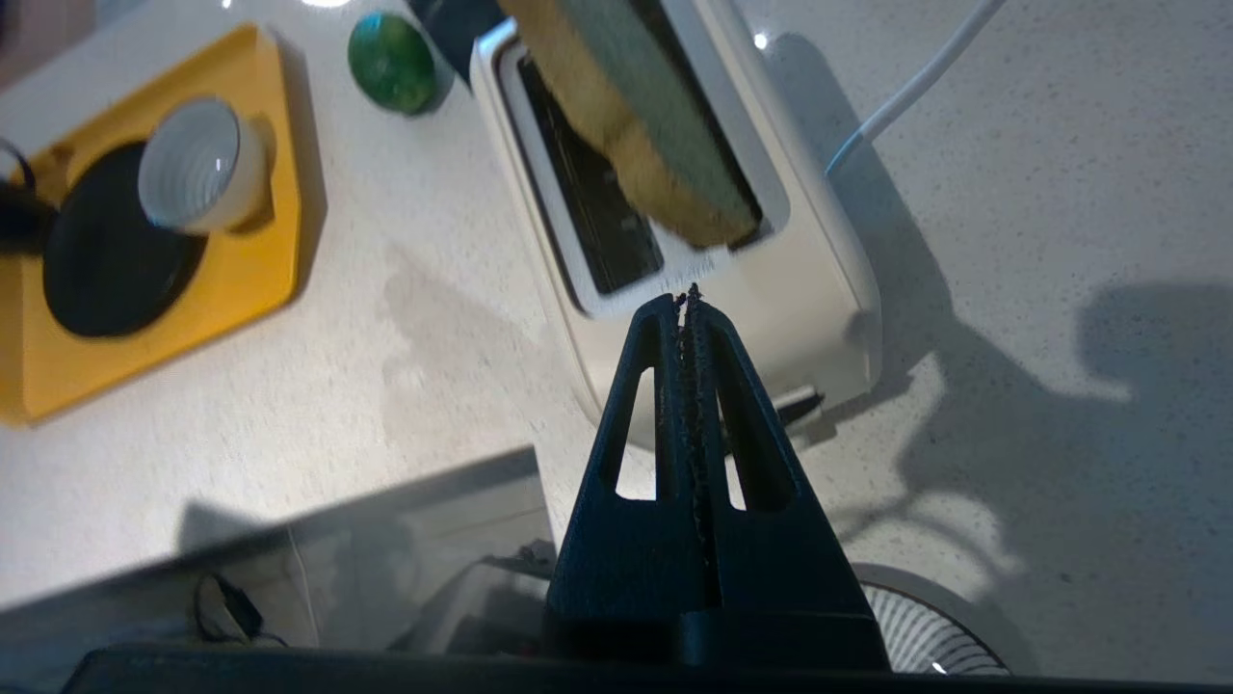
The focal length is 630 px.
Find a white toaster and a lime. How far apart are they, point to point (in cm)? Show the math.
White toaster: at (818, 290), depth ≈ 22.8 cm
Lime: at (391, 62), depth ≈ 48.3 cm
Offset across the image ≈ 32.0 cm
Depth offset = 48.3 - 22.8 = 25.5 cm
Straight-line distance = √(offset across the image² + depth offset²) = √(32.0² + 25.5²) = 40.9 cm
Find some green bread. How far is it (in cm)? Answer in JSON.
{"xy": [655, 124], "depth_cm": 22.6}
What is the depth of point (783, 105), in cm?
24.7
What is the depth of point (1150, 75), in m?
0.35
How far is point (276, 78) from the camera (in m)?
0.56
